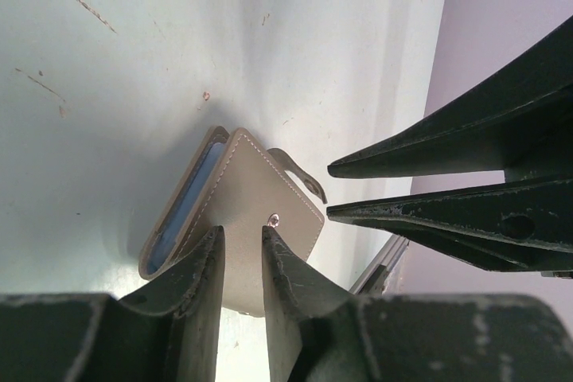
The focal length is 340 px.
Prompt: Depth estimate for the wallet, please.
[1] 154 mm
[2] 74 mm
Response: [1] 154 mm

Prompt: If I wanted my jaws lined up with the wallet, how far would I slide sideways (millimeters)? No need to be exact.
Response: 2 mm to the left.

